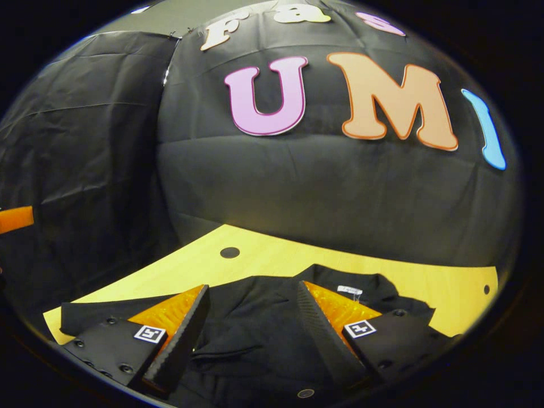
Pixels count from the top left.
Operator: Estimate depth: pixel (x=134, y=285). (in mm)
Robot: 301 millimeters from the camera.
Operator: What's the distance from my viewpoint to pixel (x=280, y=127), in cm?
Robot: 52.0 centimeters from the camera.
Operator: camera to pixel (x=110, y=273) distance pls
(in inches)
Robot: Depth: 25.2 inches.
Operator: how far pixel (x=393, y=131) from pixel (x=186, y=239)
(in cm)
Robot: Estimated: 101.8 centimeters.
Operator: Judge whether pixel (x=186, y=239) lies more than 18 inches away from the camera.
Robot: yes
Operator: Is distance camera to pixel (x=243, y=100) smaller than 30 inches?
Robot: yes
